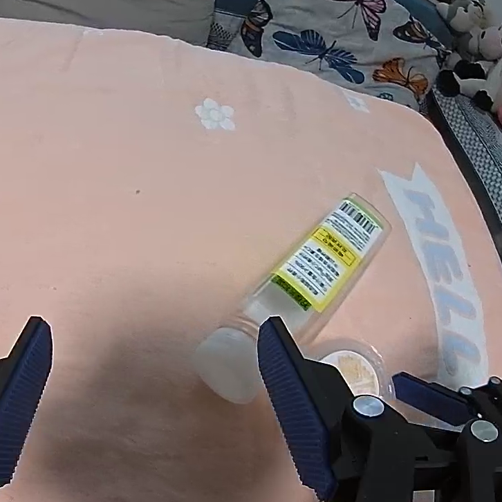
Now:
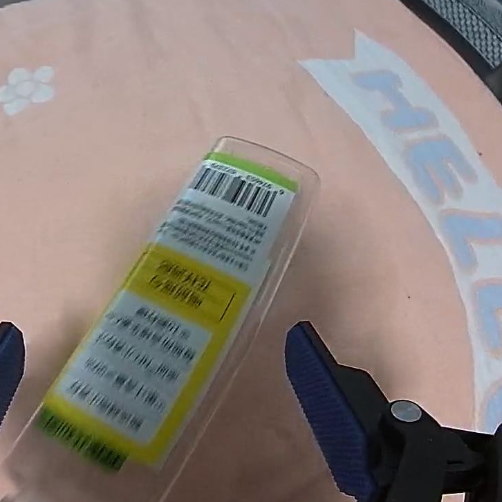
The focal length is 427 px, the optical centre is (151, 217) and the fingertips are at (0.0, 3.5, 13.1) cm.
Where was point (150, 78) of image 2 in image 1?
[289, 142]
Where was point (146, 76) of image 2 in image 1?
[287, 140]
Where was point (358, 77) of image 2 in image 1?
[409, 192]
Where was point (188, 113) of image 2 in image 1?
[309, 174]
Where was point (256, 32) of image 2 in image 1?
[357, 140]
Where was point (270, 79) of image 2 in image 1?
[357, 171]
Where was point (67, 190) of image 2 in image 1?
[240, 190]
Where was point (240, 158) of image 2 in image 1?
[361, 205]
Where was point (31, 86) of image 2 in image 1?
[219, 115]
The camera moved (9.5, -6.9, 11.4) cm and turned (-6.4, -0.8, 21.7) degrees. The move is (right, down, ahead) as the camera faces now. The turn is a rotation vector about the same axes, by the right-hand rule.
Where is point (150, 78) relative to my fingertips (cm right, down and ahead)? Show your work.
Same point in image 1: (289, 142)
Lens distortion: too large to triangulate
Depth ≈ 25.1 cm
Right of the camera ≈ -0.1 cm
Down from the camera ≈ -8.5 cm
From the fingertips = (right, down, depth) - fingertips = (-0.1, -8.5, 25.1) - (0.0, 3.5, 13.1) = (-0.1, -12.0, 12.0) cm
Between the fingers? no
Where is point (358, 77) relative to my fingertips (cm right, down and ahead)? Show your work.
Same point in image 1: (409, 192)
Lens distortion: too large to triangulate
Depth ≈ 25.8 cm
Right of the camera ≈ 14.3 cm
Down from the camera ≈ -9.7 cm
From the fingertips = (right, down, depth) - fingertips = (14.3, -9.7, 25.8) - (0.0, 3.5, 13.1) = (14.3, -13.2, 12.7) cm
Between the fingers? no
